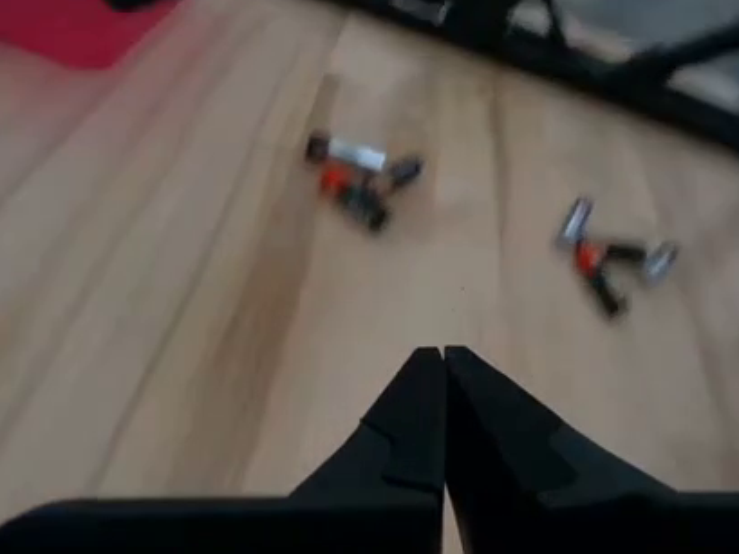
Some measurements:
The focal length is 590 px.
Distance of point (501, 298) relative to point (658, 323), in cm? 11.1 cm
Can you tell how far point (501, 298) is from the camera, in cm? 33.5 cm
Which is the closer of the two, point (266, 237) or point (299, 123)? point (266, 237)
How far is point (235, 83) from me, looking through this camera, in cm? 39.5 cm
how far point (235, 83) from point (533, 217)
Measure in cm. 22.1 cm
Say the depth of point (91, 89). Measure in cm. 34.8 cm
